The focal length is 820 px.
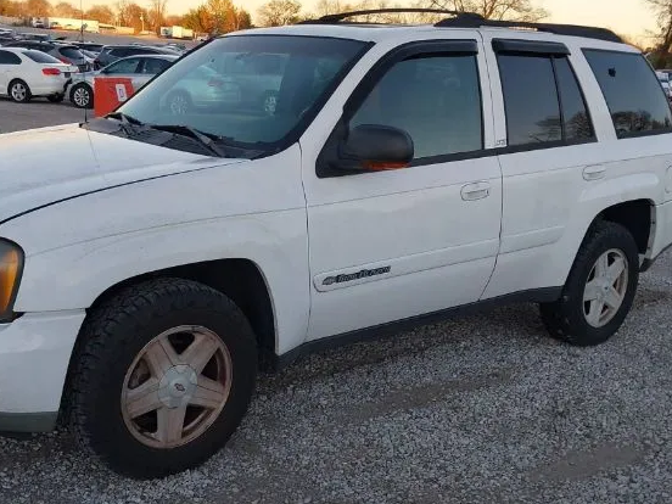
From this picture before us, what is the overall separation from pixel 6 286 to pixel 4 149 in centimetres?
114

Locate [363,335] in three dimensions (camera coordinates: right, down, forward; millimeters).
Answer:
(128, 395, 3861)

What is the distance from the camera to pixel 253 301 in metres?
3.44

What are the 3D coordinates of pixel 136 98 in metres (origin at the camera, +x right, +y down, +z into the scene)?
(-1.09, -0.84, 4.43)

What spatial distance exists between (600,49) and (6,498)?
13.5 feet

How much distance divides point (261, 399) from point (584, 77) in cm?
263

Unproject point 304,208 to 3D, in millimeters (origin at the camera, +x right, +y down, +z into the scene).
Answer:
(-130, -179, 3381)

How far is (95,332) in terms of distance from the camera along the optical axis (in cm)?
290

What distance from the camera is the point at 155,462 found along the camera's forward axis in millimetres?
3169

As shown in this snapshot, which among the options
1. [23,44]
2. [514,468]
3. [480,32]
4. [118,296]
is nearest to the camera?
[118,296]

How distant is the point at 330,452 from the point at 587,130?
96.5 inches

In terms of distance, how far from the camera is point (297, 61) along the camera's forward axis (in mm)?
3916

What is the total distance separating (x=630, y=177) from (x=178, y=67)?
272 centimetres

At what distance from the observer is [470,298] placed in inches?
170

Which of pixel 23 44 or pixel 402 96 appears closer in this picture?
pixel 402 96

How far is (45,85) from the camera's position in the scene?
2128cm

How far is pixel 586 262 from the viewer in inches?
189

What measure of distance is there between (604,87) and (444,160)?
1.57 meters

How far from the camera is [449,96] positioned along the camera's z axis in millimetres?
4057

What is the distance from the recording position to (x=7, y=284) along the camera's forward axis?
8.84 ft

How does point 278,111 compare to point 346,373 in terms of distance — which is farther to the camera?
point 346,373

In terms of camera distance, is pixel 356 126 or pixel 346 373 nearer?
pixel 356 126

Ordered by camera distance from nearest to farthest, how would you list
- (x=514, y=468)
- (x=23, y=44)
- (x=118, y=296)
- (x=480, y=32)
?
(x=118, y=296) → (x=514, y=468) → (x=480, y=32) → (x=23, y=44)
